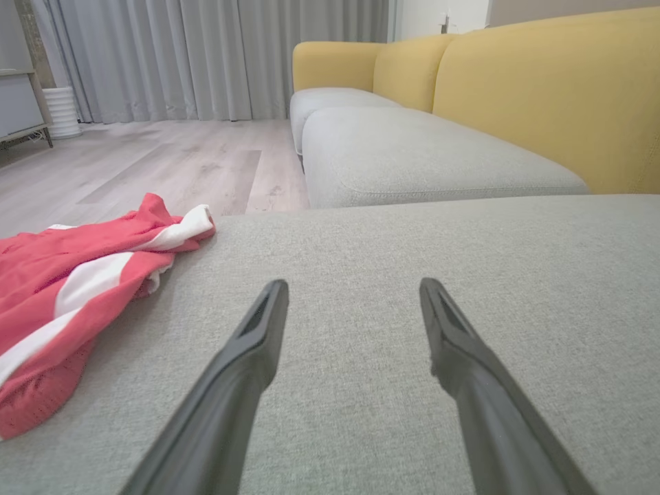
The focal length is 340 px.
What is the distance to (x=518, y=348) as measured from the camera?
203 millimetres

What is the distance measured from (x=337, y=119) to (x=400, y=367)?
107.8 cm

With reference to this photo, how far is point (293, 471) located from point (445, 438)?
0.075 metres

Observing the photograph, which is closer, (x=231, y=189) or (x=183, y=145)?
(x=231, y=189)

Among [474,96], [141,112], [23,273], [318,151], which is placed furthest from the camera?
[141,112]

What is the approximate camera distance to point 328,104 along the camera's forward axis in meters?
1.650

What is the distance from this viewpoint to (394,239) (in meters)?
0.334

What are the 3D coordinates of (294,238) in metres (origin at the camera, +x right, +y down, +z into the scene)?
(-0.035, -0.008, 0.345)

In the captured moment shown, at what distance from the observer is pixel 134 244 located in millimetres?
266

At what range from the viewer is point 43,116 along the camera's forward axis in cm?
237.0

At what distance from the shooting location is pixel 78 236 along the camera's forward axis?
1.021 ft

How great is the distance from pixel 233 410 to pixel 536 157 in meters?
0.915

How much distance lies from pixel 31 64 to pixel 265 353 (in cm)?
351.4

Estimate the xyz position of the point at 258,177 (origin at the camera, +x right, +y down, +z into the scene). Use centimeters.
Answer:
(-36.4, -35.9, 178.5)

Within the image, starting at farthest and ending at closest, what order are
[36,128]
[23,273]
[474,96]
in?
[36,128] > [474,96] > [23,273]

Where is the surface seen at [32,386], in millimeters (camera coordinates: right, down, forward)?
(-147, 69, 166)

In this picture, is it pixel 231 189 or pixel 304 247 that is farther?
pixel 231 189

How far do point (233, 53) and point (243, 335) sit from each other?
146.96 inches

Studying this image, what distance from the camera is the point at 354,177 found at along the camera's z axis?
0.672 metres

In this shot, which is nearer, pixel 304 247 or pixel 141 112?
pixel 304 247

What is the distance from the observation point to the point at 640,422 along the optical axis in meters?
0.160

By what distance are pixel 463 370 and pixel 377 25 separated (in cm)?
388.6

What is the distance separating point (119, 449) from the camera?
6.35 inches
